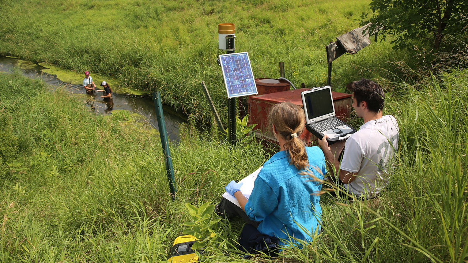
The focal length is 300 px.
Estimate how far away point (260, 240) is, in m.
1.900
